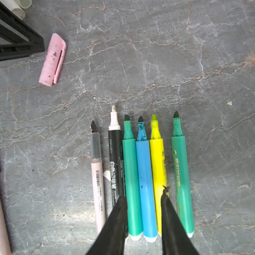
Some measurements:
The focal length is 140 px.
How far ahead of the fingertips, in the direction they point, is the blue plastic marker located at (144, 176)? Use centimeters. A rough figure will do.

5 cm

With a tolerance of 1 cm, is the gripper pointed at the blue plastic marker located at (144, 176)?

no

